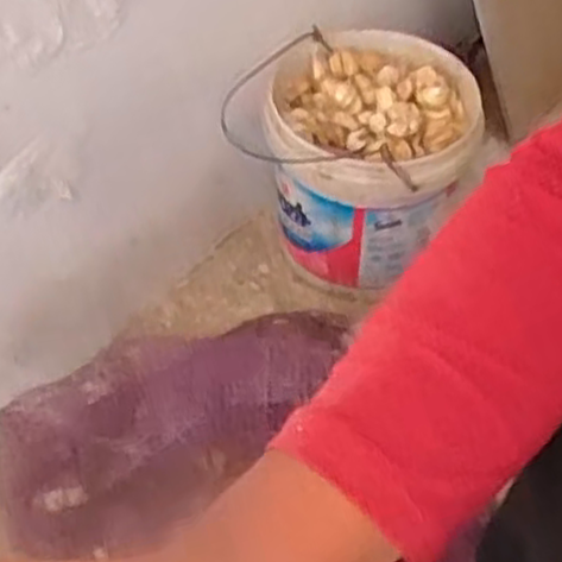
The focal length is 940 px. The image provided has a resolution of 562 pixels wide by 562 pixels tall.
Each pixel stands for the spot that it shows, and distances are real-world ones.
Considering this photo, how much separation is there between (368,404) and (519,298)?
66 mm

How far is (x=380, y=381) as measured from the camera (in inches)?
12.74

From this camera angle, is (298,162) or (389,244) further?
(389,244)

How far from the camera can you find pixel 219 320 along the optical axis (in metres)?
0.963

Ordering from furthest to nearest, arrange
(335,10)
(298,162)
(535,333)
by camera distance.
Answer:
(335,10)
(298,162)
(535,333)

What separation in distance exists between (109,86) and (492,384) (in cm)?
57.3

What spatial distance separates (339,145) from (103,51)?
0.231 metres

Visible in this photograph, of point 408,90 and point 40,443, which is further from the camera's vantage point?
point 408,90

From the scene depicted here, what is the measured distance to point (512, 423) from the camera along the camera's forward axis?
0.335 meters

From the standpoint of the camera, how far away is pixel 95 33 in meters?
0.766

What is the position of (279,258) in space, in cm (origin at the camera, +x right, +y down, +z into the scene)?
(0.0, -2.5, 102.8)

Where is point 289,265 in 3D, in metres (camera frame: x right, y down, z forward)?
(0.010, -0.017, 1.020)

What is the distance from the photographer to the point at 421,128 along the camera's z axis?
867 mm

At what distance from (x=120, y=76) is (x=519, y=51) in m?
0.552

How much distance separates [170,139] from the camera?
907 mm

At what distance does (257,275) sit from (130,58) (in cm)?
28.5

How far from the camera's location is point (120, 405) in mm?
694

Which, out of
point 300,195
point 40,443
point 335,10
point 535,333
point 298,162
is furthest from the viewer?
point 335,10

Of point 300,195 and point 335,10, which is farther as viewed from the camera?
point 335,10

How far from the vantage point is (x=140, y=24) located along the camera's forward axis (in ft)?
2.655

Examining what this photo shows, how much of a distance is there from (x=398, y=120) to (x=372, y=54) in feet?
0.383

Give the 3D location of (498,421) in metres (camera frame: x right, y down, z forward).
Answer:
(0.078, 0.050, 0.331)

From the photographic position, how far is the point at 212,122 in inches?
37.12
